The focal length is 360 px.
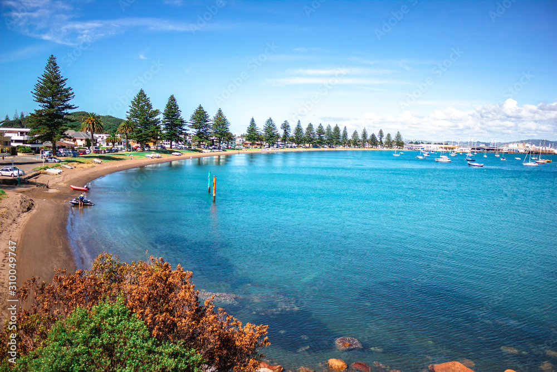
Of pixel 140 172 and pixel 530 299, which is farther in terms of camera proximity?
pixel 140 172

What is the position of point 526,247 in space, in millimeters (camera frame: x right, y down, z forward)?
(18811, 4687, 27250)

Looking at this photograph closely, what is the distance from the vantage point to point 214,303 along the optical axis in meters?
15.9

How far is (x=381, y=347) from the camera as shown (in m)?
13.6

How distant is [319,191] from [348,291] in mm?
38654

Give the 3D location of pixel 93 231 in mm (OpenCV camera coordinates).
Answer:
(-13708, 3391, 26688)

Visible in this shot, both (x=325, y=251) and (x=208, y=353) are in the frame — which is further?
(x=325, y=251)

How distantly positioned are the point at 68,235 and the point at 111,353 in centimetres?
2071

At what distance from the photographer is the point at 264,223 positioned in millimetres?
32250

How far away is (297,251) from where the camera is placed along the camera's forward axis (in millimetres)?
24578

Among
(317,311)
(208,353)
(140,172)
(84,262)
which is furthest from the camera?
(140,172)

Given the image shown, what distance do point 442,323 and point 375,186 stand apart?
171ft

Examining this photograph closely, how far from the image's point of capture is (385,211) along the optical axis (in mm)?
40312

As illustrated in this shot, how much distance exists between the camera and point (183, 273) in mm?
9977

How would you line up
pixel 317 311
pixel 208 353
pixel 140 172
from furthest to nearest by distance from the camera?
pixel 140 172, pixel 317 311, pixel 208 353

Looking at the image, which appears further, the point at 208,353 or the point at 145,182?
the point at 145,182

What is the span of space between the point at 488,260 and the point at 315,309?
47.8ft

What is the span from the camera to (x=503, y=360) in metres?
13.1

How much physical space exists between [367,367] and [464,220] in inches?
1176

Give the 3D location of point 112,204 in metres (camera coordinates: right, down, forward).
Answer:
(-17.50, 1.94, 37.97)

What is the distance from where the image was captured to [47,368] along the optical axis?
6602 millimetres

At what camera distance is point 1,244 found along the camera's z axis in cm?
2027

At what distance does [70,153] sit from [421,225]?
74441mm
